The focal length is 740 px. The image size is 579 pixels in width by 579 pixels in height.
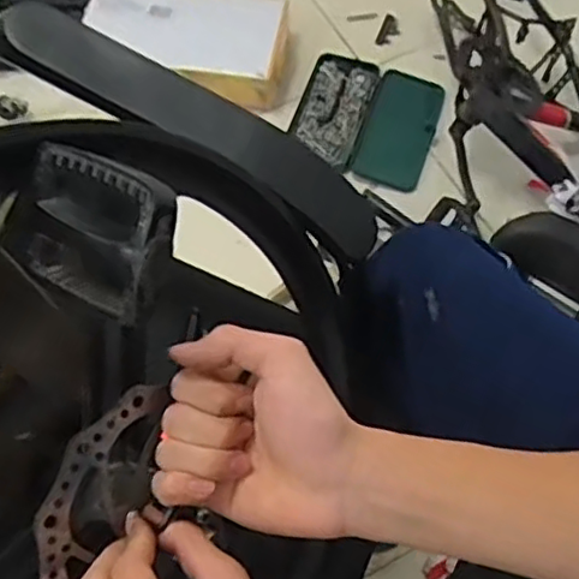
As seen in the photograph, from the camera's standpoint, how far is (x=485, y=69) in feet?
3.894

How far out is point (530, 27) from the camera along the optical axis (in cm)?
132.8

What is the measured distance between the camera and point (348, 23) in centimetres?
149.2

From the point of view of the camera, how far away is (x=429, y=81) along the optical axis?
4.613 feet

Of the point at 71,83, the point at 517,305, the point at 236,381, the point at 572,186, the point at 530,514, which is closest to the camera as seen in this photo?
the point at 530,514

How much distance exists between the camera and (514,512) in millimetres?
340

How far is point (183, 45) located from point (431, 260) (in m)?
0.978

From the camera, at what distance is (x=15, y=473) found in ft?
1.590

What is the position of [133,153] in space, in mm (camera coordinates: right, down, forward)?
(-84, -72, 419)

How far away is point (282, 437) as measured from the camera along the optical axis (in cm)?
35.0

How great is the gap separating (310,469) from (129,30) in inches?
47.20

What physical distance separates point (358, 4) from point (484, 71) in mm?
415

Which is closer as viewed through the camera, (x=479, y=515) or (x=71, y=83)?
(x=479, y=515)

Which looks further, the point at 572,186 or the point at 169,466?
the point at 572,186

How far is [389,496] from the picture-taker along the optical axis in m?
0.348

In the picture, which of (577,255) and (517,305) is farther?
(577,255)

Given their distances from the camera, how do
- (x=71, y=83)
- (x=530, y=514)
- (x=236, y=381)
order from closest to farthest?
(x=530, y=514) → (x=236, y=381) → (x=71, y=83)

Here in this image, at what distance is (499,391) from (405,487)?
23.8 cm

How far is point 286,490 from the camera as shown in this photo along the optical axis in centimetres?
35.7

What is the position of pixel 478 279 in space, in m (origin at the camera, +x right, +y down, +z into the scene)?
(0.146, -0.007, 0.570)

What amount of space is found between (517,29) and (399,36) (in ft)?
0.852

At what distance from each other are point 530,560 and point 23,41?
43.7 centimetres

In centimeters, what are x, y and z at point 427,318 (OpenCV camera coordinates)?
(10.6, 2.4, 56.6)
